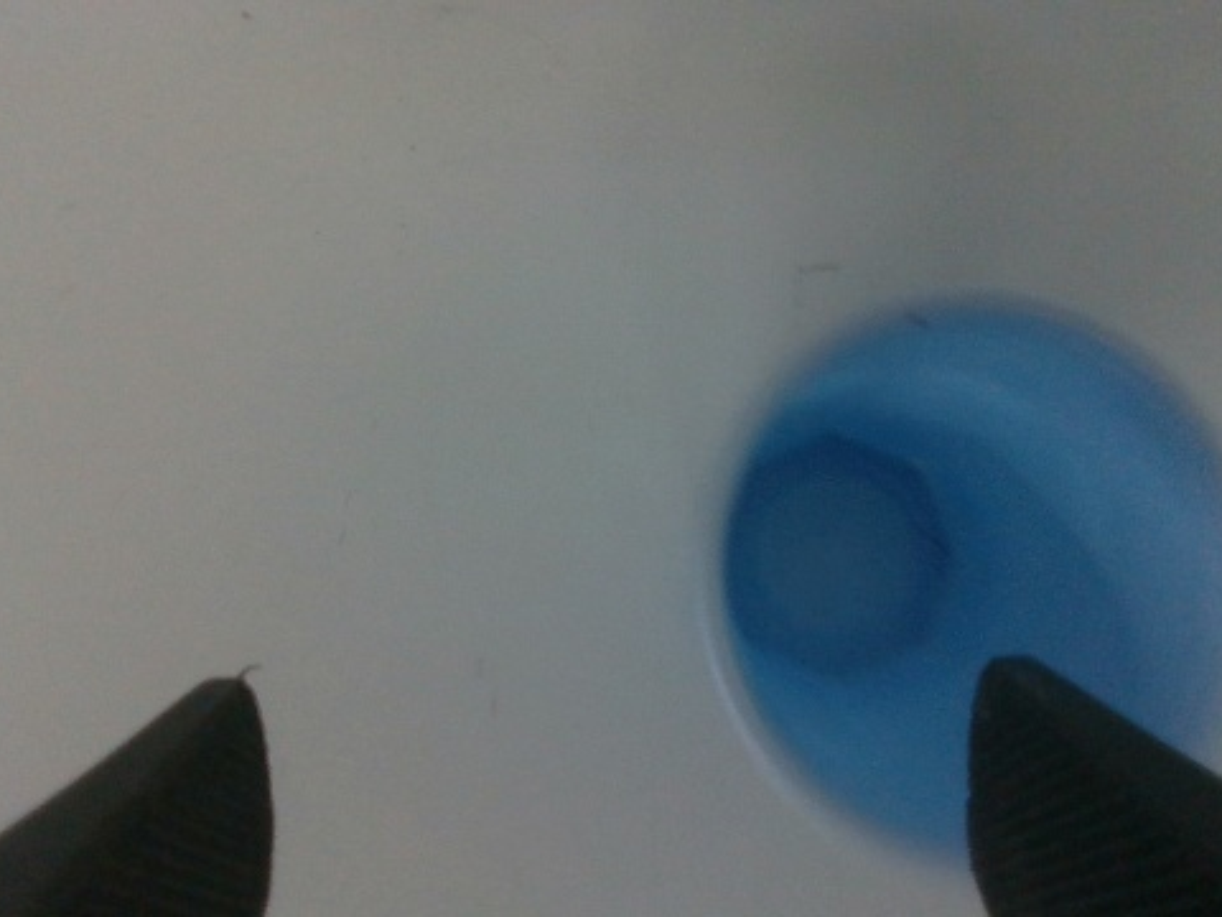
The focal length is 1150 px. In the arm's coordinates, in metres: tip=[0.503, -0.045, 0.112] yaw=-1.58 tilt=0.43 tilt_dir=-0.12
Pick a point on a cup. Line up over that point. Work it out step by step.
Cup: at (986, 566)
Spot straight below the gripper: (586, 637)
Error right in the image ≈ 0.079 m
Error up in the image ≈ 0.010 m
Image right, in the arm's axes = (cos(yaw), sin(yaw)) = (cos(-1.58), sin(-1.58)) = (-0.009, -1.000)
Image up, in the arm's axes = (-sin(yaw), cos(yaw)) = (1.000, -0.009)
Move = error right · image right + error up · image up = 0.079 · (-0.009, -1.000) + 0.010 · (1.000, -0.009) = (0.009, -0.079) m
Goal = tip + move = (0.503, -0.045) + (0.009, -0.079) = (0.512, -0.124) m
Length of the move = √(0.009² + (-0.079)²) = 0.080 m
Lined up before moving (within 0.02 m)? 0.080 ≥ 0.02, so no
